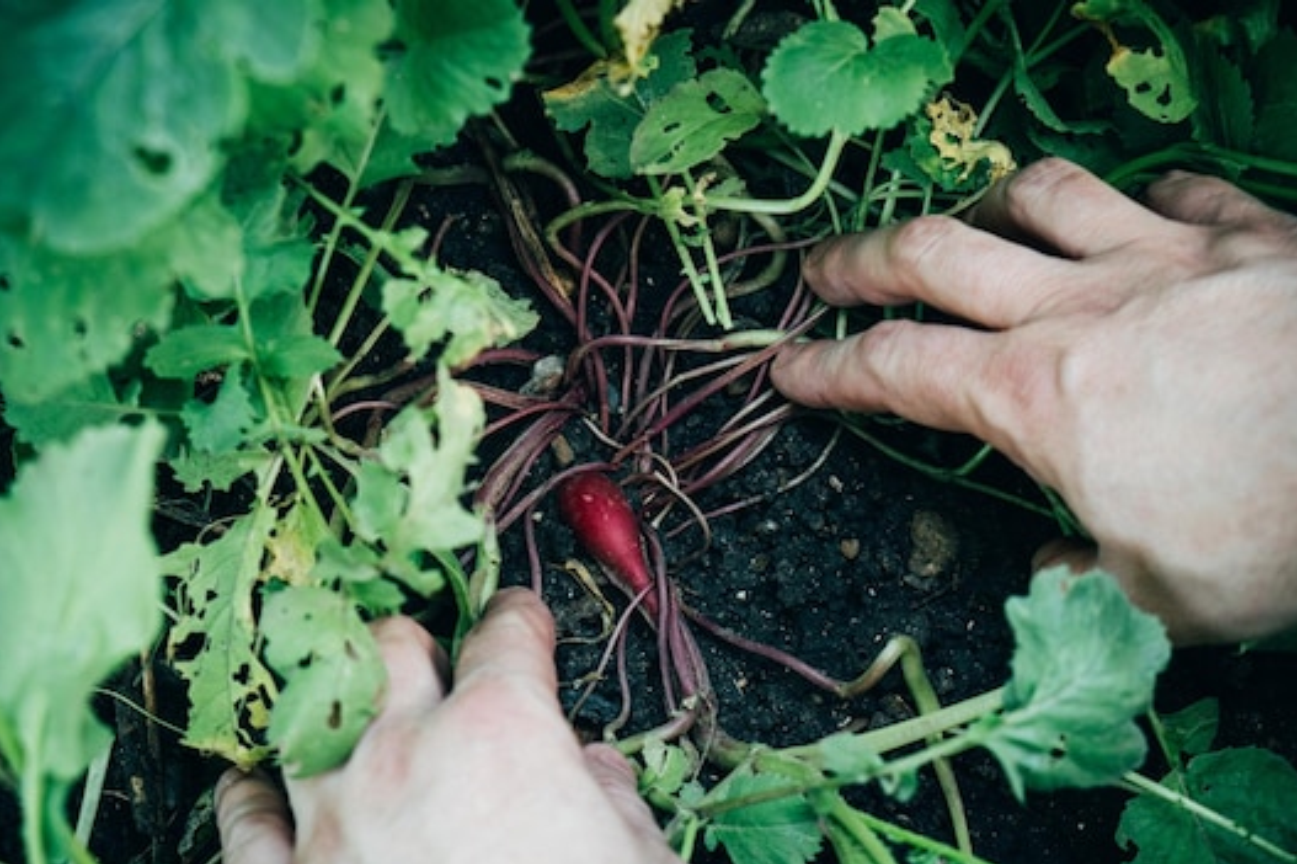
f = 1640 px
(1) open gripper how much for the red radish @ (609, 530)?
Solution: around 1.9 centimetres
